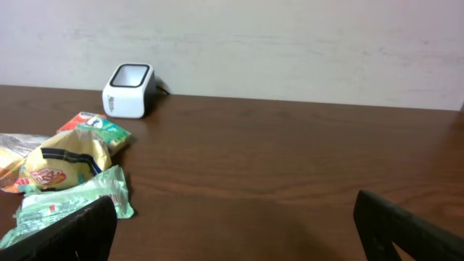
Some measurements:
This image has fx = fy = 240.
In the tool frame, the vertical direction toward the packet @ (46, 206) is down.
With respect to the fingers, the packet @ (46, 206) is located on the left.
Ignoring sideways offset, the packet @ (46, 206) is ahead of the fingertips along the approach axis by 12.5 cm.
